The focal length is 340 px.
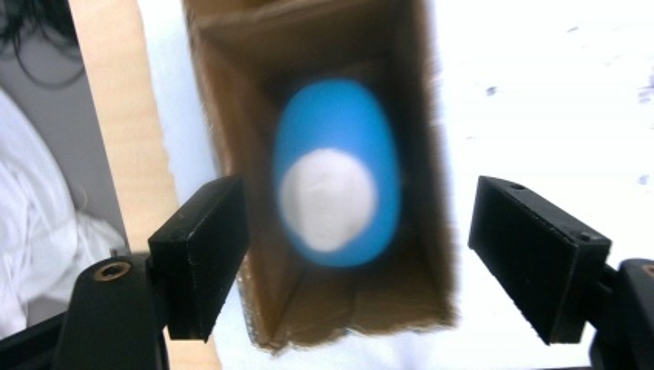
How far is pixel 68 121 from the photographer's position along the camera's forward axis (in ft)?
3.57

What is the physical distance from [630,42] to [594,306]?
0.988 ft

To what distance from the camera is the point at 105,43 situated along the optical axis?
1.129ft

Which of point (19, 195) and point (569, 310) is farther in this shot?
point (19, 195)

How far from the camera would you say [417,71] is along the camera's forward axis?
0.15 meters

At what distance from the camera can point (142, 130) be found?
0.35 meters

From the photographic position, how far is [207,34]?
0.488 feet

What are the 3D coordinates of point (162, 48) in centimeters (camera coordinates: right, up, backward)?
(-16.1, 13.4, -32.6)

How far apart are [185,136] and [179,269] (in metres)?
0.29

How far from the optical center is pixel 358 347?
0.33 meters

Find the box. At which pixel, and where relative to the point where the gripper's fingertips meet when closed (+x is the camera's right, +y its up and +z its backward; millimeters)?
(232, 116), offset (-57, 42, -52)

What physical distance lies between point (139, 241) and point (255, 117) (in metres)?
0.27

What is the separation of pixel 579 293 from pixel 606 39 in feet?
0.96

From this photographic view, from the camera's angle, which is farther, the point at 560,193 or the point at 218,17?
the point at 560,193

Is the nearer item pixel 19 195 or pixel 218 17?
pixel 218 17

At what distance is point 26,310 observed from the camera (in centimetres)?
117.5

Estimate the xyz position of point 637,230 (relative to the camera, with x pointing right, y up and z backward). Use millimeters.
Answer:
(261, -38, -280)

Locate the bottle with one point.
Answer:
(340, 178)

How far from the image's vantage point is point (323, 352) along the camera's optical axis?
0.34 metres
